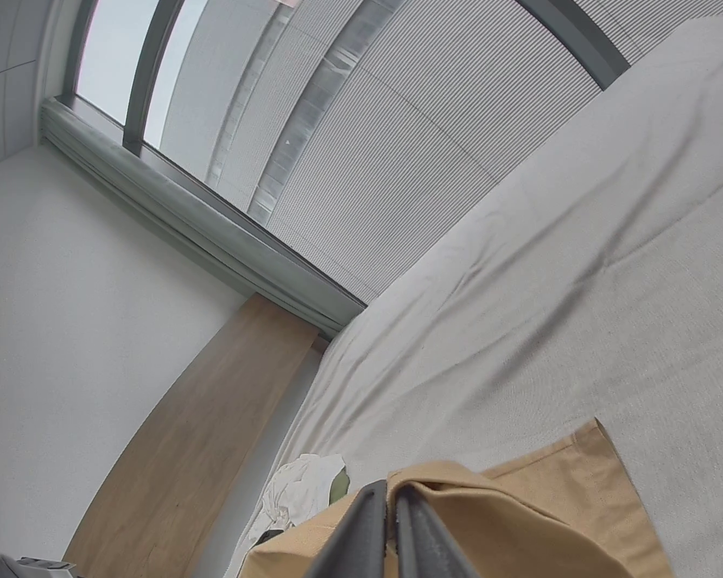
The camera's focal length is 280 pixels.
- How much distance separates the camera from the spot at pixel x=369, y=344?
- 84.3 cm
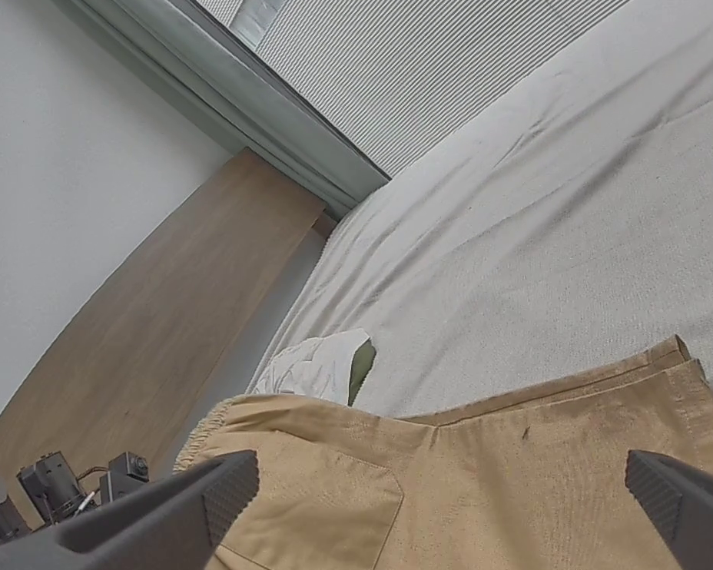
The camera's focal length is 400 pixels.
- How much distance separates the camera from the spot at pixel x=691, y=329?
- 20.0 cm
